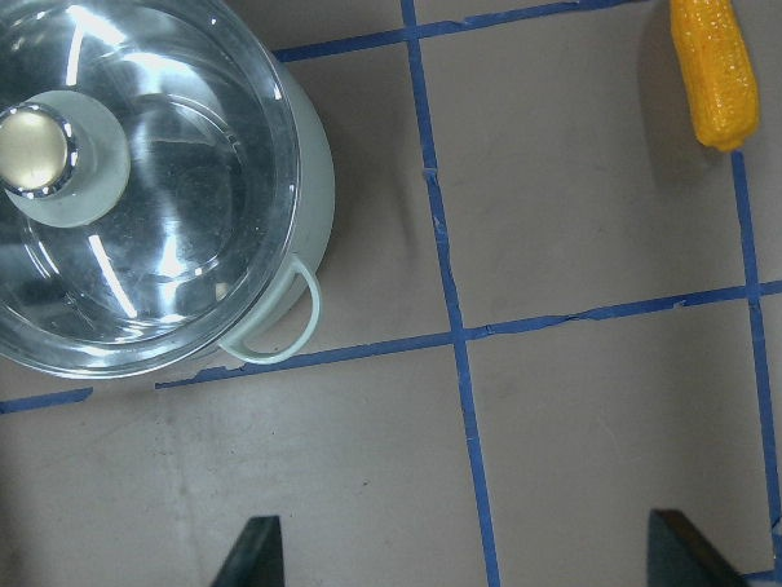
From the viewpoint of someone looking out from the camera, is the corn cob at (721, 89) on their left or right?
right
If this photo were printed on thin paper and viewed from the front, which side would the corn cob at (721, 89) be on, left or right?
right
